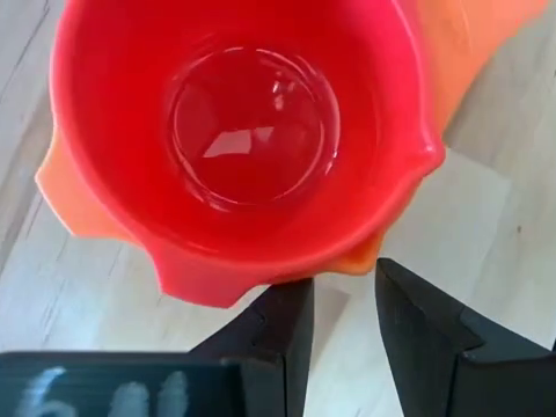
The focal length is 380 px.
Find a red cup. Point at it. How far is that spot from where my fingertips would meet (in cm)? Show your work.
Where the fingertips would meet: at (348, 277), depth: about 11.0 cm
Red cup: at (250, 146), depth: about 12.3 cm
Forward = object depth - fingertip depth = 12.3 - 11.0 = 1.3 cm
Right of the fingertips: about -3.1 cm
Down from the fingertips: about -4.0 cm
Total distance = sqrt(forward^2 + right^2 + down^2) = sqrt(1.3^2 + (-3.1)^2 + (-4.0)^2) = 5.2 cm
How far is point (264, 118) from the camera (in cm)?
12.3
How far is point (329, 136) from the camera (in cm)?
12.3
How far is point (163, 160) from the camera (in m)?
0.11
